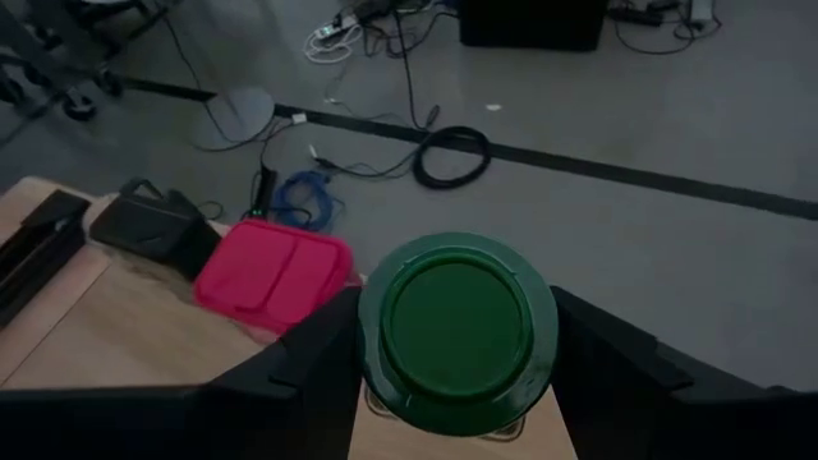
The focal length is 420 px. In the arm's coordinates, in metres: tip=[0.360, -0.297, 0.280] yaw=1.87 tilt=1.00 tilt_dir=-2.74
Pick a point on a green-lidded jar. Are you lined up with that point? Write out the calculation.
Green-lidded jar: pixel (456, 323)
Where the gripper would land if lowered vertically: (453, 303)
Gap right in the image ≈ 0.002 m
Gap up in the image ≈ -0.015 m
Image right, in the arm's axes = (cos(yaw), sin(yaw)) = (cos(1.87), sin(1.87)) = (-0.295, 0.956)
Image up, in the arm's axes = (-sin(yaw), cos(yaw)) = (-0.956, -0.295)
Move = gap right * image right + gap up * image up = 0.002 * (-0.295, 0.956) + (-0.015) * (-0.956, -0.295) = (0.014, 0.006) m
Target = tip + move = (0.360, -0.297) + (0.014, 0.006) = (0.374, -0.291) m
Distance to move = sqrt(0.014^2 + 0.006^2) = 0.015 m
Lined up (within 0.02 m)? 0.015 < 0.02, so yes
